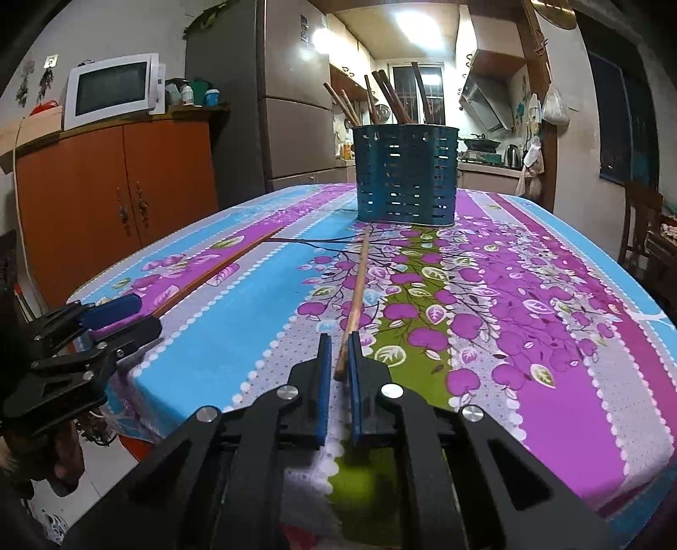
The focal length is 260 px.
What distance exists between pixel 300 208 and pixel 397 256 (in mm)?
302

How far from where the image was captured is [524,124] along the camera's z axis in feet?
4.304

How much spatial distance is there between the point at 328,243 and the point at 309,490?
0.829 feet

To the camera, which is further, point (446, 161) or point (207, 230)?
point (207, 230)

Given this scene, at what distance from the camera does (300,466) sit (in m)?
0.082

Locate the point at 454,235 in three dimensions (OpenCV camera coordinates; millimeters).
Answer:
(146, -57, 304)

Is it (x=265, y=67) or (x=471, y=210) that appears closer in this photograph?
(x=471, y=210)

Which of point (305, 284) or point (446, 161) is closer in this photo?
point (305, 284)

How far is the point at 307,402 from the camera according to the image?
0.255ft

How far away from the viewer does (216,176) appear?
42.12 inches

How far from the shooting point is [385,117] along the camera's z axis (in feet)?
10.009

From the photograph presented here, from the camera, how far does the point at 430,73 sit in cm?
260.8

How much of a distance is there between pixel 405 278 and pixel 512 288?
0.095m

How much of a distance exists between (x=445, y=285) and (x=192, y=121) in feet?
3.581

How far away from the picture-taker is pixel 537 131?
1007 mm

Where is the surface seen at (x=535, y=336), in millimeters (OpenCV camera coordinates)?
(127, 37, 130)

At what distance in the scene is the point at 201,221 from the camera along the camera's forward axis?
0.495m

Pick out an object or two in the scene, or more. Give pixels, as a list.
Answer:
- orange wooden cabinet (114, 191)
